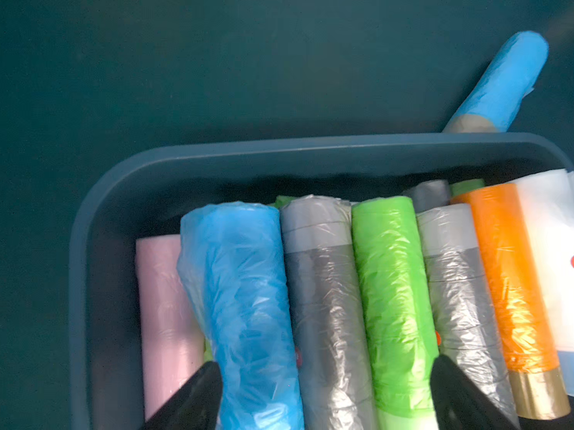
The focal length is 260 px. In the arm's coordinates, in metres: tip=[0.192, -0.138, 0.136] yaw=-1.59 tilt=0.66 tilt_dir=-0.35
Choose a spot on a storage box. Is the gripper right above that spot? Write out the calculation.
Storage box: pixel (317, 144)
Going straight down, the gripper lands at: (300, 327)
Offset right in the image ≈ 0.010 m
Offset up in the image ≈ 0.100 m
Image right, in the arm's axes = (cos(yaw), sin(yaw)) = (cos(-1.59), sin(-1.59)) = (-0.019, -1.000)
Image up, in the arm's axes = (-sin(yaw), cos(yaw)) = (1.000, -0.019)
Move = offset right × image right + offset up × image up = 0.010 × (-0.019, -1.000) + 0.100 × (1.000, -0.019) = (0.100, -0.012) m
Goal = tip + move = (0.192, -0.138) + (0.100, -0.012) = (0.292, -0.150) m
Distance to move = √(0.100² + (-0.012)²) = 0.101 m
Lined up (within 0.02 m)? 0.101 ≥ 0.02, so no
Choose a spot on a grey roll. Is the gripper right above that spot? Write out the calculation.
Grey roll: pixel (321, 288)
Going straight down, the gripper lands at: (300, 327)
Offset right in the image ≈ 0.011 m
Offset up in the image ≈ 0.019 m
Image right, in the arm's axes = (cos(yaw), sin(yaw)) = (cos(-1.59), sin(-1.59)) = (-0.019, -1.000)
Image up, in the arm's axes = (-sin(yaw), cos(yaw)) = (1.000, -0.019)
Move = offset right × image right + offset up × image up = 0.011 × (-0.019, -1.000) + 0.019 × (1.000, -0.019) = (0.019, -0.011) m
Goal = tip + move = (0.192, -0.138) + (0.019, -0.011) = (0.211, -0.149) m
Distance to move = √(0.019² + (-0.011)²) = 0.022 m
Lined up (within 0.02 m)? 0.022 ≥ 0.02, so no
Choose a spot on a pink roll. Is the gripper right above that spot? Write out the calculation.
Pink roll: pixel (161, 309)
Going straight down, the gripper lands at: (300, 327)
Offset right in the image ≈ -0.081 m
Offset up in the image ≈ 0.006 m
Image right, in the arm's axes = (cos(yaw), sin(yaw)) = (cos(-1.59), sin(-1.59)) = (-0.019, -1.000)
Image up, in the arm's axes = (-sin(yaw), cos(yaw)) = (1.000, -0.019)
Move = offset right × image right + offset up × image up = -0.081 × (-0.019, -1.000) + 0.006 × (1.000, -0.019) = (0.008, 0.081) m
Goal = tip + move = (0.192, -0.138) + (0.008, 0.081) = (0.200, -0.057) m
Distance to move = √(0.008² + 0.081²) = 0.081 m
Lined up (within 0.02 m)? 0.081 ≥ 0.02, so no
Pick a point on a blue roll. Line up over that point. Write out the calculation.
Blue roll: pixel (241, 296)
Going straight down, the gripper lands at: (300, 327)
Offset right in the image ≈ -0.031 m
Offset up in the image ≈ 0.017 m
Image right, in the arm's axes = (cos(yaw), sin(yaw)) = (cos(-1.59), sin(-1.59)) = (-0.019, -1.000)
Image up, in the arm's axes = (-sin(yaw), cos(yaw)) = (1.000, -0.019)
Move = offset right × image right + offset up × image up = -0.031 × (-0.019, -1.000) + 0.017 × (1.000, -0.019) = (0.018, 0.031) m
Goal = tip + move = (0.192, -0.138) + (0.018, 0.031) = (0.210, -0.107) m
Distance to move = √(0.018² + 0.031²) = 0.036 m
Lined up to begin with (within 0.02 m)? 0.036 ≥ 0.02, so no
